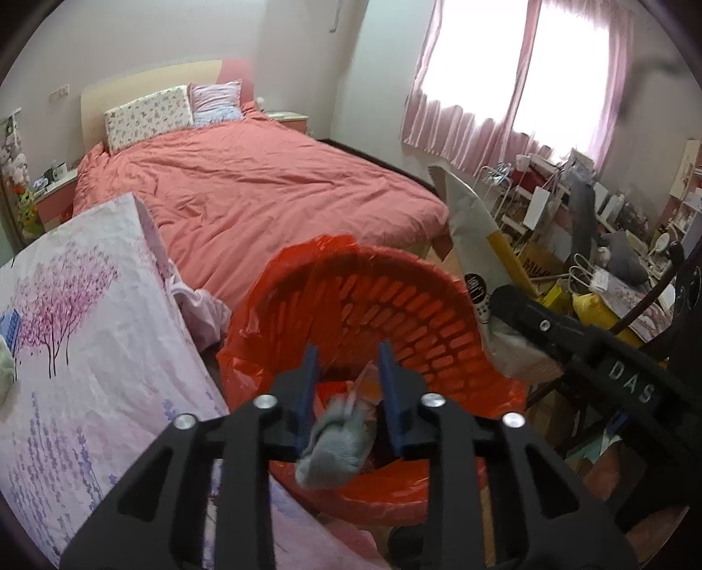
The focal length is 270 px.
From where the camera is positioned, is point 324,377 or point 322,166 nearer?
point 324,377

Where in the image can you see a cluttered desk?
[614, 245]

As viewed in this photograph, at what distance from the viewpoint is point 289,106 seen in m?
2.189

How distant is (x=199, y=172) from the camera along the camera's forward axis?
3.111 feet

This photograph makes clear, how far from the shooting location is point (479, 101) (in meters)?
1.552

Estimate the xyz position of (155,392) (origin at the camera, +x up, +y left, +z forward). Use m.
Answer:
(-0.073, 0.133, 0.138)

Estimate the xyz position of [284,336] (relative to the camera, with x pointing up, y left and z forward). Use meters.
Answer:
(-0.056, 0.073, 0.293)

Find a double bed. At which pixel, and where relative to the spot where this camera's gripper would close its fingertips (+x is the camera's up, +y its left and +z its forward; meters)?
[263,193], offset (0.360, 0.302, 0.738)

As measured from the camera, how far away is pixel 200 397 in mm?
146

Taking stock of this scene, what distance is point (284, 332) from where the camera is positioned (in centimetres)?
28.9

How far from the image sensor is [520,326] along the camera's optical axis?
0.107 meters

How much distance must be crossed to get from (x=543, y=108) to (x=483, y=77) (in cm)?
53.5

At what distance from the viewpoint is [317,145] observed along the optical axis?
1.347 m

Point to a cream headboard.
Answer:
(145,81)

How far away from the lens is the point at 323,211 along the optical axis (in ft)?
2.650

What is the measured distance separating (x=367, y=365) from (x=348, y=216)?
1.739 ft

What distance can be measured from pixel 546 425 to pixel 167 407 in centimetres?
136.8

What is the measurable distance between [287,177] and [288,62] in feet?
6.143

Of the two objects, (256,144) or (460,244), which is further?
(256,144)

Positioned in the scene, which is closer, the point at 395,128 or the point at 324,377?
the point at 324,377
